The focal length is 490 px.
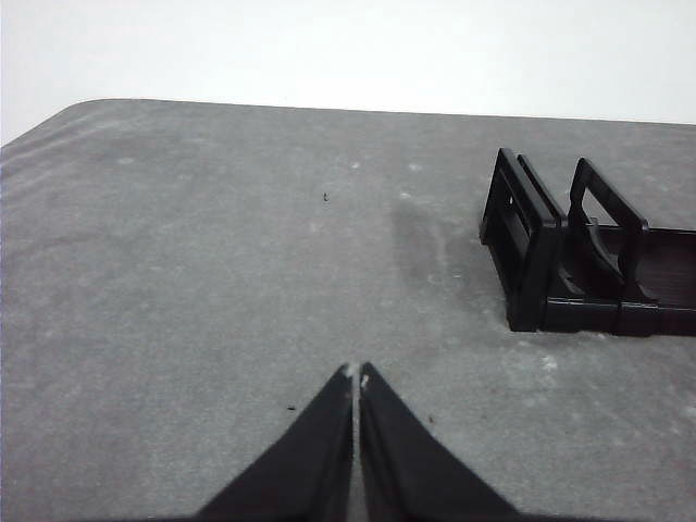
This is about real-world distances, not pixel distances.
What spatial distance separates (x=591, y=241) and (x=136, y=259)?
33.5 centimetres

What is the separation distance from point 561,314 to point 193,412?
0.224 metres

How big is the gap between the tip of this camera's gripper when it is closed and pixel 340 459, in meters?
0.029

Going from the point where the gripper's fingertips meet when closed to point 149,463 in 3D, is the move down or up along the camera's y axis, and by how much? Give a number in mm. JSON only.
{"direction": "down", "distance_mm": 63}

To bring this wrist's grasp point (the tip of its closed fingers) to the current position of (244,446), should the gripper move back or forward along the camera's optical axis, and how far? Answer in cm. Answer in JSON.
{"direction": "forward", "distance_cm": 11.3}

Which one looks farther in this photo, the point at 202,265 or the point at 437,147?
the point at 437,147

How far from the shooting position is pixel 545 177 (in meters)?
0.528

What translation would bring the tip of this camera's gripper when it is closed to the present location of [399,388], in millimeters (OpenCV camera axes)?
(23, 40, 147)

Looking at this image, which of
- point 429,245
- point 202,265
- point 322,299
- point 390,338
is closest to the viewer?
point 390,338

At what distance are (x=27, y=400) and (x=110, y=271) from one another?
117 mm

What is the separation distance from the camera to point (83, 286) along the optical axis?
33.5cm

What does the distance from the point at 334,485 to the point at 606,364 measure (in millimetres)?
255

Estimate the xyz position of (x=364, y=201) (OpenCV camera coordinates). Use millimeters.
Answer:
(8, -56, 462)

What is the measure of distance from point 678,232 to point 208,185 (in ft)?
1.352

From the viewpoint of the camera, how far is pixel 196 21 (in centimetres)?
65.0

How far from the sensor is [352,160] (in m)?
0.548

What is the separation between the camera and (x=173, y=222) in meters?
0.413

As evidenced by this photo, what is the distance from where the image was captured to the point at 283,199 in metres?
0.459

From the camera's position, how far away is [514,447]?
24.2 centimetres

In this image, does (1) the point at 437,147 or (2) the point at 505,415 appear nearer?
(2) the point at 505,415

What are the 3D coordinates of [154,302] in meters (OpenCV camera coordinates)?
(-0.132, 0.027, 0.324)

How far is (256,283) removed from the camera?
34.6 centimetres

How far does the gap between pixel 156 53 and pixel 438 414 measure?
0.634 meters

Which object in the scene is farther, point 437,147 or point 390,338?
point 437,147

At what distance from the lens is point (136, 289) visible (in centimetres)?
33.4

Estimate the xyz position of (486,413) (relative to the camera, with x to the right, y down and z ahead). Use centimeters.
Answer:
(6.8, 8.0, 25.8)

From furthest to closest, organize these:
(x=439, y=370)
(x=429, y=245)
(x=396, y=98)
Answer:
(x=396, y=98), (x=429, y=245), (x=439, y=370)
